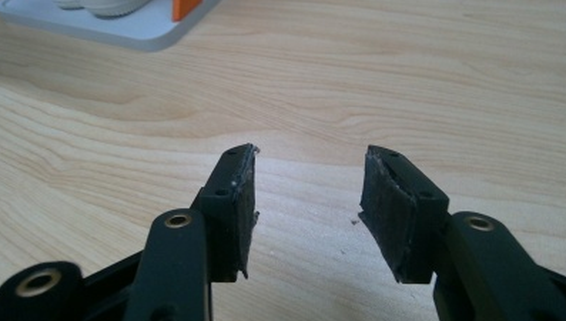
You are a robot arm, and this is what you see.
Question: What distance separates point x=207, y=120 from the camera in cm?
Answer: 20.4 cm.

Question: Say the depth of point x=492, y=77. Report lengths in cm.
Answer: 19.8 cm.

Question: How much farther from the camera is point x=22, y=30 than point x=559, y=10 in cm?
Answer: 7.9 cm.

Question: how much further is point x=408, y=53 than point x=2, y=246 from the cam
Report lengths in cm.
Answer: 5.6 cm.

Question: Could you work out the distance between point x=559, y=10 and point x=464, y=121 in cm?
Answer: 14.7 cm.

